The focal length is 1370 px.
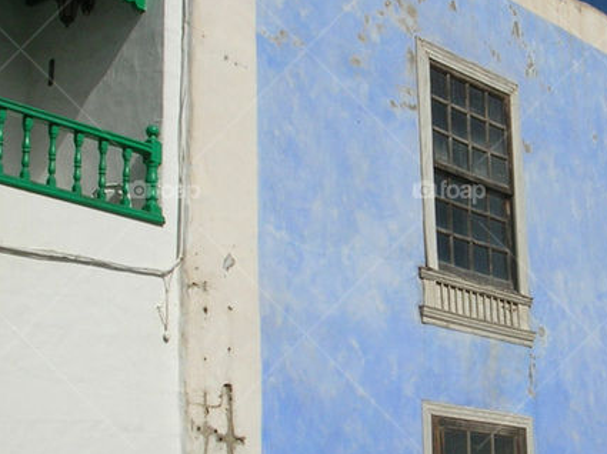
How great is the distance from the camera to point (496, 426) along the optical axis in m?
10.6

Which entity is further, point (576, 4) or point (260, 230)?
point (576, 4)

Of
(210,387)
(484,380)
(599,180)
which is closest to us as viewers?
(210,387)

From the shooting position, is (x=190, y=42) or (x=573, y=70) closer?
(x=190, y=42)

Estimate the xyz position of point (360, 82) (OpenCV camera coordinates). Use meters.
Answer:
(0.42, -1.07, 10.12)

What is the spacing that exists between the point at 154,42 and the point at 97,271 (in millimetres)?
1683

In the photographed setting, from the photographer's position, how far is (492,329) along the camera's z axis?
10.7m

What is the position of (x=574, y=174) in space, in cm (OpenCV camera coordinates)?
(244, -47, 1216)

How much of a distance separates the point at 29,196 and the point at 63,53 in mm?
2063

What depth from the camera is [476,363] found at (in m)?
10.5

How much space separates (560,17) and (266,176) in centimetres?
454

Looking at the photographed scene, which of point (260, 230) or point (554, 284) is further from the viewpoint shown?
point (554, 284)

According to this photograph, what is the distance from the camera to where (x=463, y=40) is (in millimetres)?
11211

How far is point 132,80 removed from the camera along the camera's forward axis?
896cm

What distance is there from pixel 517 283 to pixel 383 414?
2.14 meters

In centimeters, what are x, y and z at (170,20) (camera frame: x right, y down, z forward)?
(-84, -131, 884)

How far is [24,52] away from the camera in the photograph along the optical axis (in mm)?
9833

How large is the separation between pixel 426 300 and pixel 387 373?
2.43 feet

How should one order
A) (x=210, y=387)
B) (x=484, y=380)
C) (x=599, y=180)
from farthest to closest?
(x=599, y=180) > (x=484, y=380) > (x=210, y=387)

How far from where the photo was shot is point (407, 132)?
10.5m

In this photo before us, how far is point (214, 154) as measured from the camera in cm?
881

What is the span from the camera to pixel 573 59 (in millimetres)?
12569

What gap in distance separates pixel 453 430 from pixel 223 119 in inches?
120
